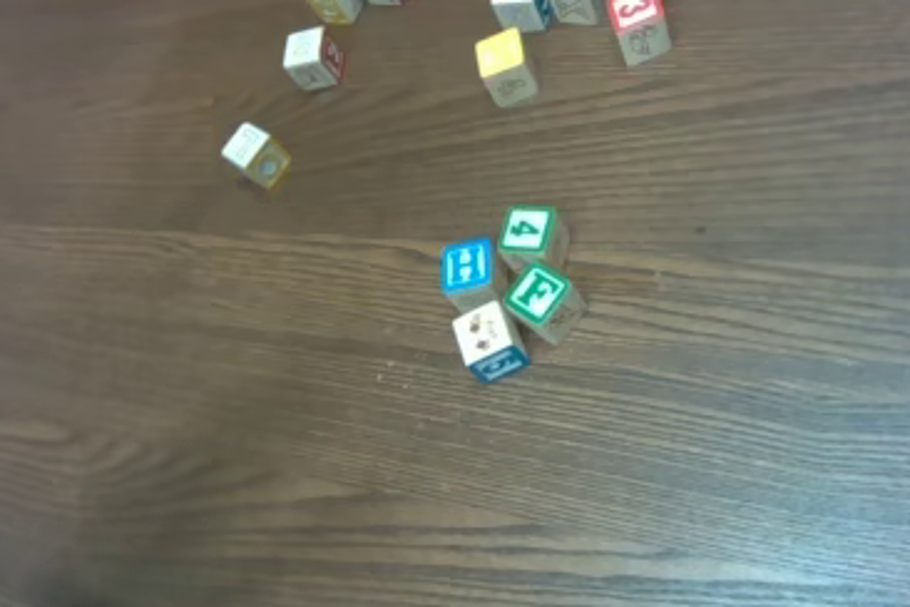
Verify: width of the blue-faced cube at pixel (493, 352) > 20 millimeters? yep
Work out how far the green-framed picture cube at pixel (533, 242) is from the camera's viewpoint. 454 millimeters
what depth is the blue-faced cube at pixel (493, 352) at 442 millimeters
